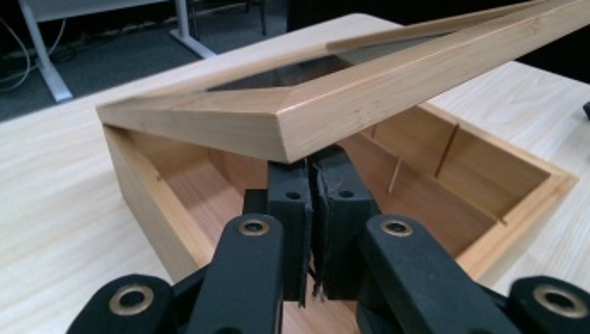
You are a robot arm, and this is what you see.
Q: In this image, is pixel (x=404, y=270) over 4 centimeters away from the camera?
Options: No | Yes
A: Yes
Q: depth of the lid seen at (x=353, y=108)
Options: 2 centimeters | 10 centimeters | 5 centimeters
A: 10 centimeters
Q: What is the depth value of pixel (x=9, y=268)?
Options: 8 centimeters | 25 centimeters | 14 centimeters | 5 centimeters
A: 25 centimeters
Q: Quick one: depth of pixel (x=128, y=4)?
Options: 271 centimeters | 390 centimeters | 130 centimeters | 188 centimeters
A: 188 centimeters
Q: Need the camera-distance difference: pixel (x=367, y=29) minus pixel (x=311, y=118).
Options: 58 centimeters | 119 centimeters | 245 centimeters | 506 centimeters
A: 58 centimeters
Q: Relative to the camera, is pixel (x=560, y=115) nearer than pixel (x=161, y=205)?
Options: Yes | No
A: No
